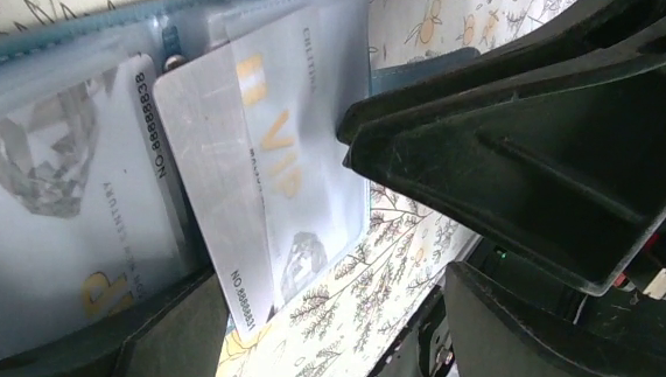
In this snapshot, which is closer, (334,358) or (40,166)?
(40,166)

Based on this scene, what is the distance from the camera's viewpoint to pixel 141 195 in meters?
0.110

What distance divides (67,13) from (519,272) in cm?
34.2

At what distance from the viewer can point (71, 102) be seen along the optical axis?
0.092 meters

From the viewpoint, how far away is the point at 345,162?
13.9 centimetres

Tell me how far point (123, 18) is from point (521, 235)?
11.5cm

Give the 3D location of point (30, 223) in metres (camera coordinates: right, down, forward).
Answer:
(-0.054, 0.006, 0.091)

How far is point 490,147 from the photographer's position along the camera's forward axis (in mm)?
134

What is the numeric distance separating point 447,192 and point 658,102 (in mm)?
59

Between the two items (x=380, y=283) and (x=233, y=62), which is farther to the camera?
(x=380, y=283)

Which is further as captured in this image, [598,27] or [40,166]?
[598,27]

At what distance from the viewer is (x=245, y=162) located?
131mm

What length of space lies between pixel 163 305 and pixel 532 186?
100mm

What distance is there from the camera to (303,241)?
0.530ft

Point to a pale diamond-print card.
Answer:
(47, 210)

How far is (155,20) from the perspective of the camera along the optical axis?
11.0cm

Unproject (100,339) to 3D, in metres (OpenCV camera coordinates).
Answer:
(-0.040, 0.026, 0.086)

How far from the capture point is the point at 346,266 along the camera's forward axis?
22.3 centimetres
